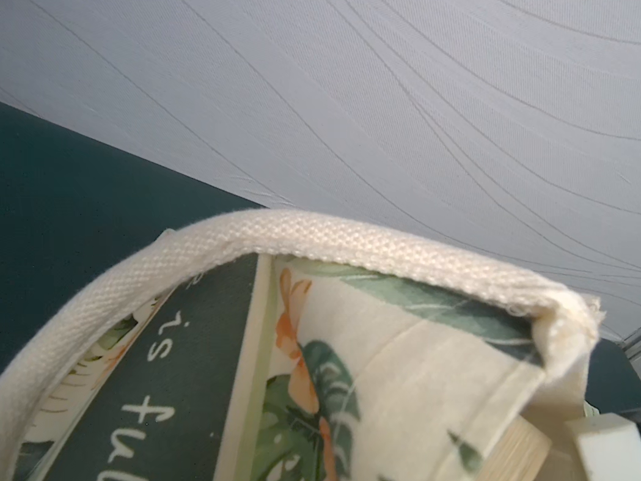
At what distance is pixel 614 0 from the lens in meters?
0.430

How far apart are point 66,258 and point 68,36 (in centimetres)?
23.4

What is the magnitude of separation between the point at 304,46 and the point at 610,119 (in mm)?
394

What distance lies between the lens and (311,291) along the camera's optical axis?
0.104 meters

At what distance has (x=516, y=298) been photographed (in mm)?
80

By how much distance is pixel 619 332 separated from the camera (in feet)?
2.493

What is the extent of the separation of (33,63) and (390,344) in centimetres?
57.1

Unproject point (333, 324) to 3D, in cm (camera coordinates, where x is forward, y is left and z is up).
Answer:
(9.1, -0.3, -1.8)

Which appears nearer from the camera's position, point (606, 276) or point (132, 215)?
point (132, 215)

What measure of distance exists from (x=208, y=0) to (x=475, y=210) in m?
0.415

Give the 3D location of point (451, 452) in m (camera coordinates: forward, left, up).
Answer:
(0.064, -0.022, -0.033)

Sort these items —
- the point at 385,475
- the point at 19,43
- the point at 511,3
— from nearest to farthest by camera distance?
the point at 385,475 < the point at 511,3 < the point at 19,43

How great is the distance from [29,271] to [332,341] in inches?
15.44

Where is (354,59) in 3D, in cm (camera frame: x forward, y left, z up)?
(48.0, -4.2, 18.9)

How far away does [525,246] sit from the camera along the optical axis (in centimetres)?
63.4

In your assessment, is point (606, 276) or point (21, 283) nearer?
point (21, 283)

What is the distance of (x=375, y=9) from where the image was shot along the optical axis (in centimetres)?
45.0

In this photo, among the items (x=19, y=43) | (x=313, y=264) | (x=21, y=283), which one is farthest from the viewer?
(x=19, y=43)

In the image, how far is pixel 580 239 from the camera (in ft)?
2.040

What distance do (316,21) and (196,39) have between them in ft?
0.432

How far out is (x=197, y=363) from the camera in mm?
118

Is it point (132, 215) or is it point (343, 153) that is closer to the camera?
point (132, 215)

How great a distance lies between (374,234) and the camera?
99mm
